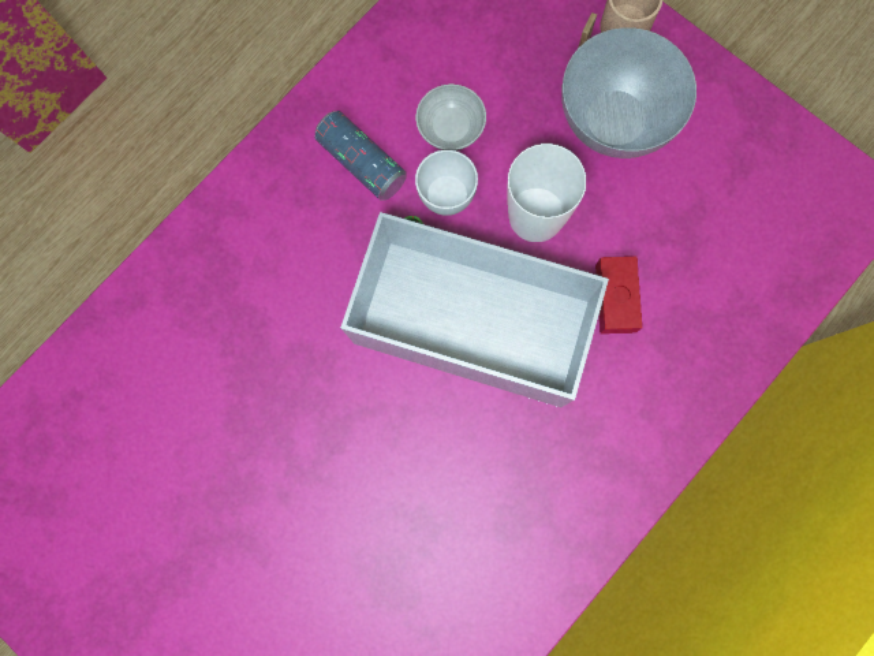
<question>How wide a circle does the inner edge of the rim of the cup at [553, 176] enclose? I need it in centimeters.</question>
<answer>9.3 cm.</answer>
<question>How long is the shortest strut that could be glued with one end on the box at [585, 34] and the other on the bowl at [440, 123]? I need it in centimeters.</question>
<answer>16.4 cm.</answer>
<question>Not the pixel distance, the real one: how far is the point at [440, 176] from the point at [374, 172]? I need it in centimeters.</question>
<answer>9.9 cm.</answer>
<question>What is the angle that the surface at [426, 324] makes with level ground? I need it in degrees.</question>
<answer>0°.</answer>
